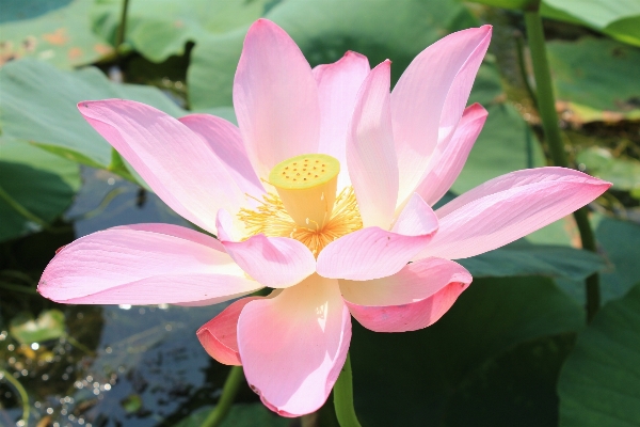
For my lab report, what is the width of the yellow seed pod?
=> 1.2 inches
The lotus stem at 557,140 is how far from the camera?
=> 20.9 inches
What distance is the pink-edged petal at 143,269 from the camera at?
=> 13.4 inches
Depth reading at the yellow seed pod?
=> 14.9 inches
